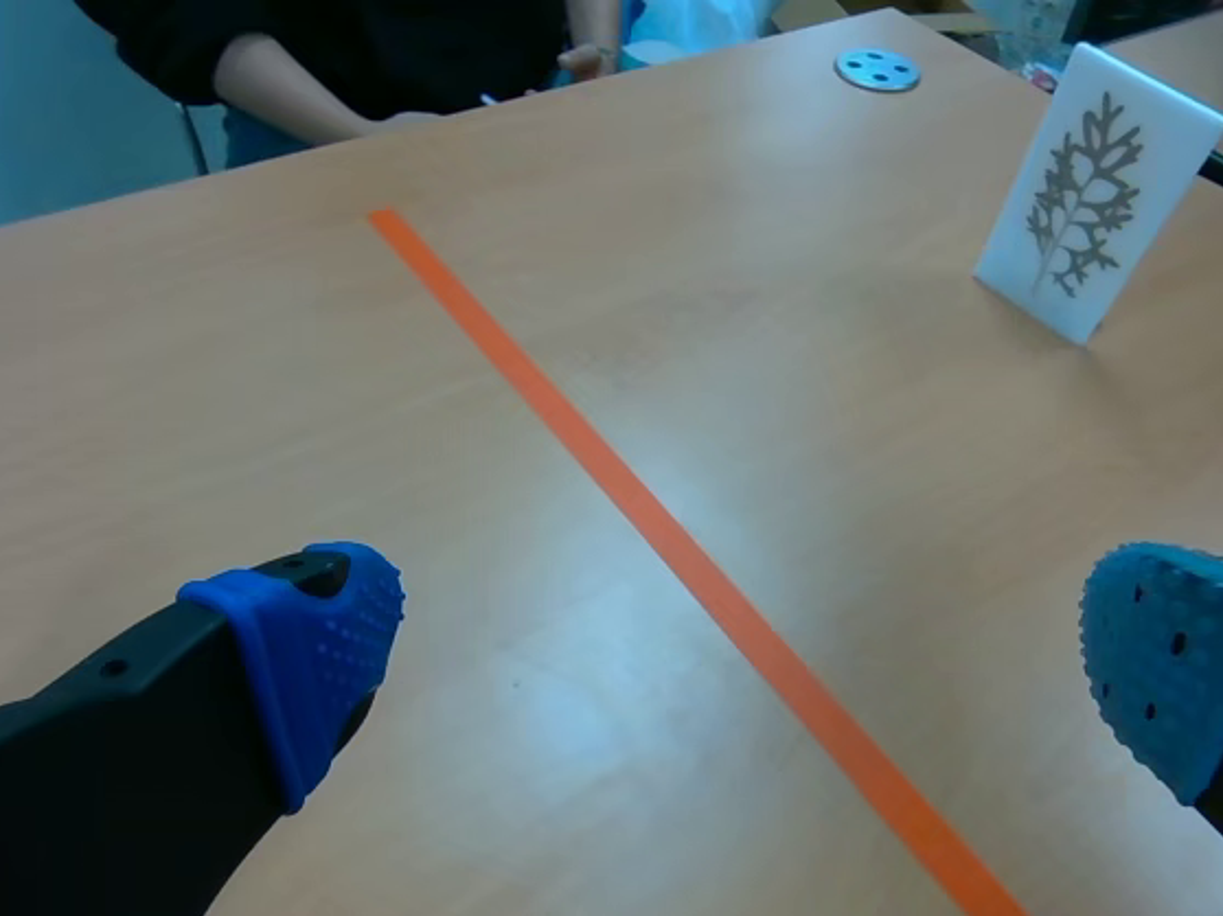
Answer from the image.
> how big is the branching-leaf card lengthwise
around 0.146 meters
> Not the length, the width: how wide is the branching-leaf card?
around 0.090 meters
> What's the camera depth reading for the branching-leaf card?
around 0.496 meters
